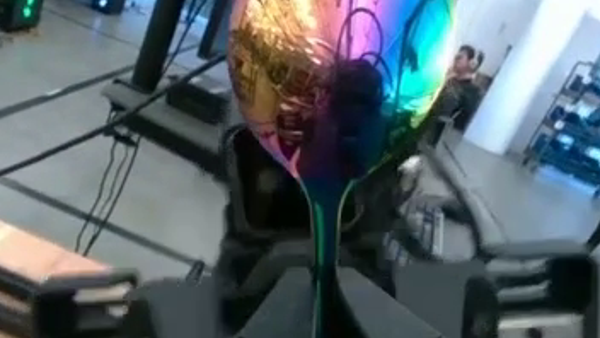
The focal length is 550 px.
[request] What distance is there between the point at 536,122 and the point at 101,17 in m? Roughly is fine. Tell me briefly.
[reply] Just about 4.3 metres.
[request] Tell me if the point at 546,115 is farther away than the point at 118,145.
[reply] Yep.
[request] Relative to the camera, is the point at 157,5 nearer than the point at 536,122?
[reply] Yep.
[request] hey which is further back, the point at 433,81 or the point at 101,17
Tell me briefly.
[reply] It's the point at 101,17.
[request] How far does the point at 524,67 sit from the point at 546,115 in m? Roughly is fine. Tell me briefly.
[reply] About 0.5 metres, straight-line.
